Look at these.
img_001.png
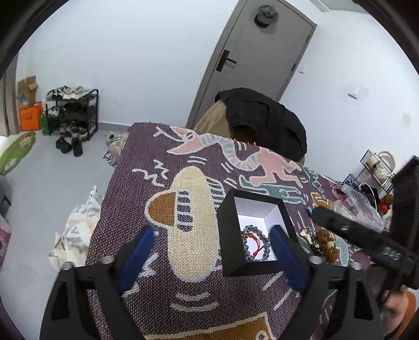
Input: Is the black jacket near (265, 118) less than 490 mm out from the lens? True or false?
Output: False.
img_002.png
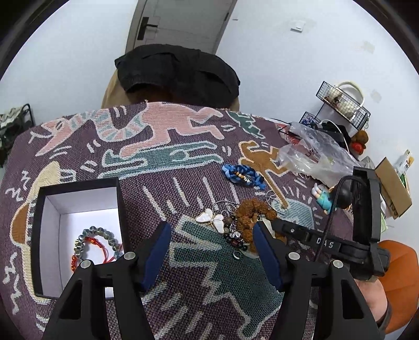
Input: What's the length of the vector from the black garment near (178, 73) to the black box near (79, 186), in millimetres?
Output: 508 mm.
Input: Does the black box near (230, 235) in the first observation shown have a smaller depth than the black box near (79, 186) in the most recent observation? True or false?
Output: False.
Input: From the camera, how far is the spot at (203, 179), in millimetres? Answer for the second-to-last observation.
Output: 322 mm.
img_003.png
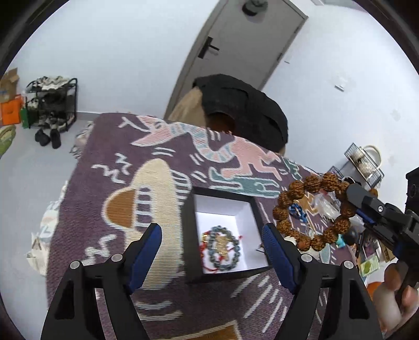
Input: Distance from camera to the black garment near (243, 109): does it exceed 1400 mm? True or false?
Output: False.
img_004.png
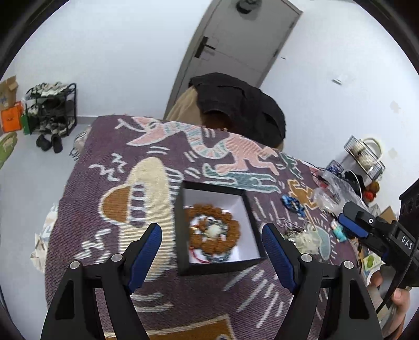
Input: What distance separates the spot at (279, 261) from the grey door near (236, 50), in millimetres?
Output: 1726 mm.
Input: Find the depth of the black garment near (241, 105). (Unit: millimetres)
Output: 601 mm.
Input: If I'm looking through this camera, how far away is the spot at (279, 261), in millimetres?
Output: 80 mm.
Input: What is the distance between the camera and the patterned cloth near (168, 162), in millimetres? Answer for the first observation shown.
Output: 321 mm.
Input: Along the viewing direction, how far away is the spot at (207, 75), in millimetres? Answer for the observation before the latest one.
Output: 1324 mm.
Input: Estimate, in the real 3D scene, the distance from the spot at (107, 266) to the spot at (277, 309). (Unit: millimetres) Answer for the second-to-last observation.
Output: 259 mm.
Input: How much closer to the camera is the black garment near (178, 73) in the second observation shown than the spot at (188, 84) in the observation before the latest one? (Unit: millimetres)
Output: 899 mm.
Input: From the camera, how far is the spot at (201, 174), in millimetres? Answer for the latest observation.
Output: 330 mm.
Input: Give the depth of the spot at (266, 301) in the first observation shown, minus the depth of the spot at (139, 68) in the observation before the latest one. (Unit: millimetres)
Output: -921 mm.
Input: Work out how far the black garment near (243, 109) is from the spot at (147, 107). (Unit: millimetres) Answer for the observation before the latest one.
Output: 1242 mm.
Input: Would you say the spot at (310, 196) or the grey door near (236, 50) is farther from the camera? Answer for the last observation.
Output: The grey door near (236, 50).
